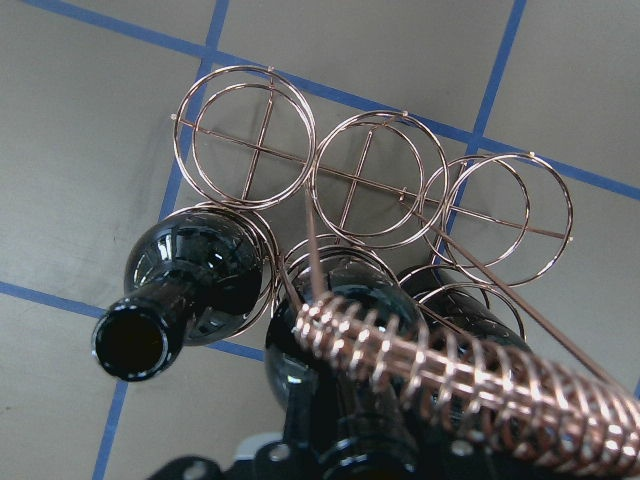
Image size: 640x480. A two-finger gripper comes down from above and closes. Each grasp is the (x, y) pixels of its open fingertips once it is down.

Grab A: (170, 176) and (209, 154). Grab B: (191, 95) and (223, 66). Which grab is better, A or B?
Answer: A

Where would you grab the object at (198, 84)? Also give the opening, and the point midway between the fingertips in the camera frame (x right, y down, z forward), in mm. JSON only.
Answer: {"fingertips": [[203, 62], [221, 92]], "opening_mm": 27, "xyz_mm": [-92, -129, 374]}

